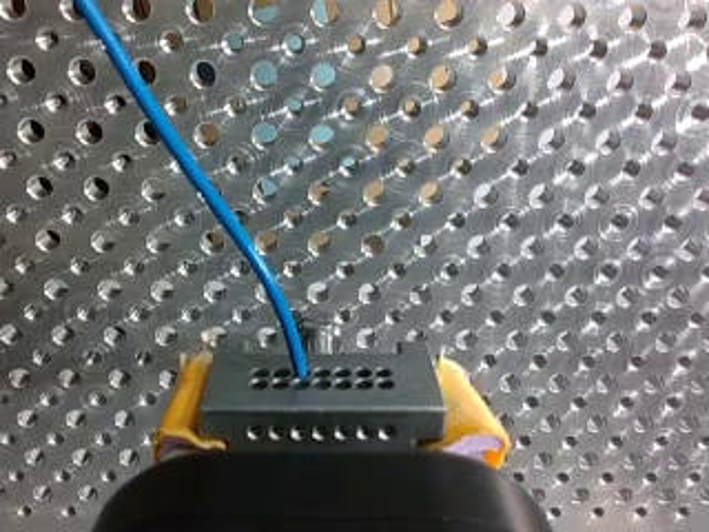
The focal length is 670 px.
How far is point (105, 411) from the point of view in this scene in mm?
275

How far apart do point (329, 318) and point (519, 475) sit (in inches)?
4.77

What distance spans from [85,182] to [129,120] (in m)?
0.029

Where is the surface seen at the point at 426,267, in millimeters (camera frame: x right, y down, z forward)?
(28, 0, 259)

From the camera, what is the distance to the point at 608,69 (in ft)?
0.768

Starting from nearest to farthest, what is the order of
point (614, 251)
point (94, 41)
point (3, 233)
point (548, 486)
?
point (94, 41)
point (3, 233)
point (614, 251)
point (548, 486)

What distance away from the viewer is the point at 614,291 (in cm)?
26.9

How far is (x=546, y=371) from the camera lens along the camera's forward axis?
282mm

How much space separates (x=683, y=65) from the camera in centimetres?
23.6

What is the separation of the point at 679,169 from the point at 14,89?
0.234 metres

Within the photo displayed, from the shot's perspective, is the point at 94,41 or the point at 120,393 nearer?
the point at 94,41

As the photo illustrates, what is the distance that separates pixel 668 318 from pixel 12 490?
0.948 feet

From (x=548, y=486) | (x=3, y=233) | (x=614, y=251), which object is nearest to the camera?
(x=3, y=233)

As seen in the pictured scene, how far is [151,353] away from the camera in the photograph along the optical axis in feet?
0.870

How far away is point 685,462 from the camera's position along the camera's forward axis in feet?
1.009

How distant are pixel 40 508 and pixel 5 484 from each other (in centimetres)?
2.0

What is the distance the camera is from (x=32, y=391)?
268mm

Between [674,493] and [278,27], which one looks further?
[674,493]

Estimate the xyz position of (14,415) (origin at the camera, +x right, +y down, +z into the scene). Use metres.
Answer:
(-0.143, 0.063, 0.272)

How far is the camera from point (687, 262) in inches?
10.47

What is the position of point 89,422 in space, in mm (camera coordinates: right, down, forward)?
(-112, 66, 276)

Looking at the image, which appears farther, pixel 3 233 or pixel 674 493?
pixel 674 493

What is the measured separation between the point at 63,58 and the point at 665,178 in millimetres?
215
